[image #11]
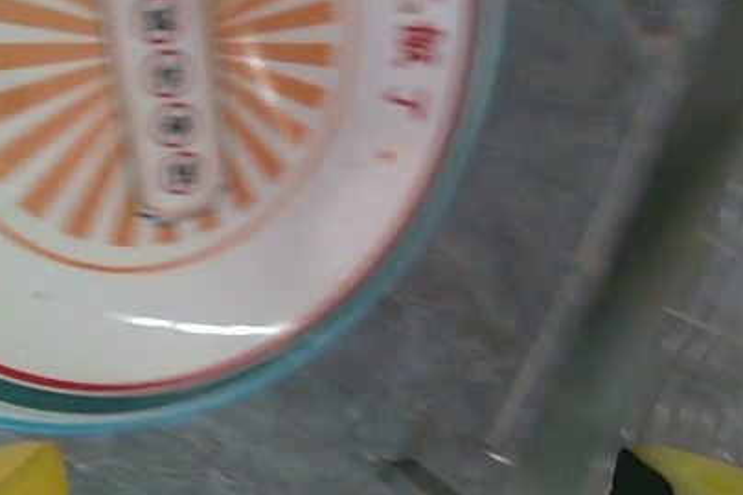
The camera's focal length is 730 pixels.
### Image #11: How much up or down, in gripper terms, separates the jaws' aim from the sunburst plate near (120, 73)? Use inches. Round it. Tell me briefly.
Jog 1 inch up.

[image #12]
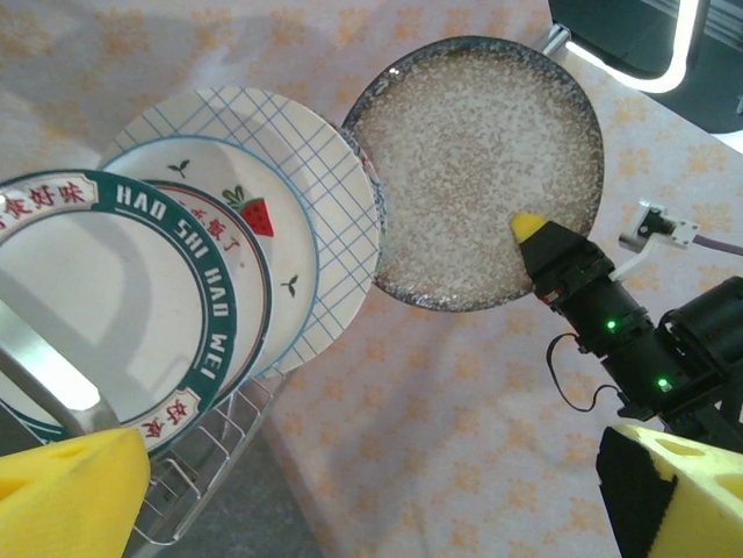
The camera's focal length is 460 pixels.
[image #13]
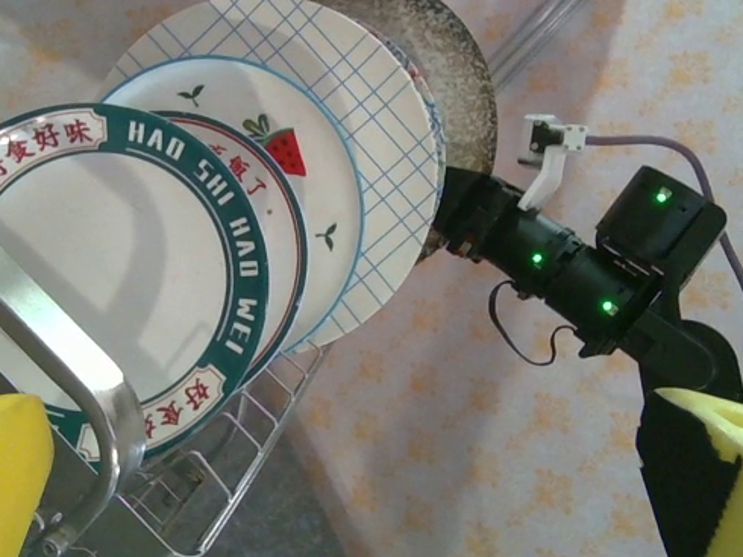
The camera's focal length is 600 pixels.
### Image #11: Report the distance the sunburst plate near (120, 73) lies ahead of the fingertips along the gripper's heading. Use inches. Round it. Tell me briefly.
Approx. 4 inches.

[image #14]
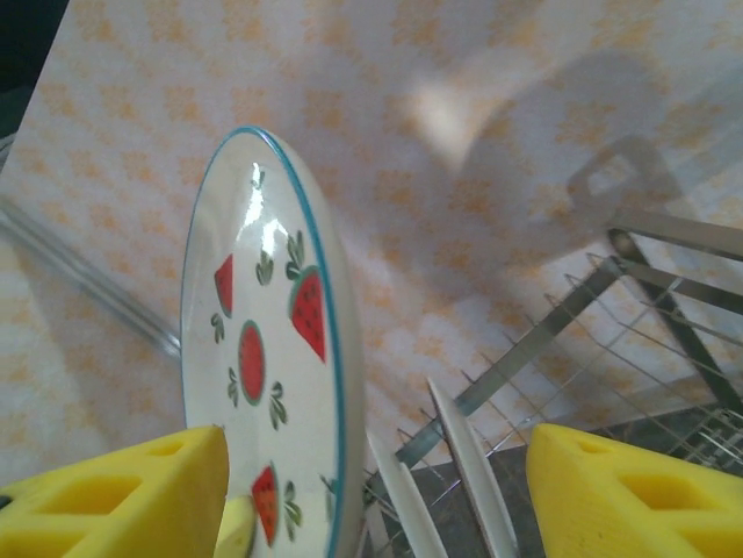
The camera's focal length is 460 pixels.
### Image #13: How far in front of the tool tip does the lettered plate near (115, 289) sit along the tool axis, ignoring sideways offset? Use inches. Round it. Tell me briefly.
About 7 inches.

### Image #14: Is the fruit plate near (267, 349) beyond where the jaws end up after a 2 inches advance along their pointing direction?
yes

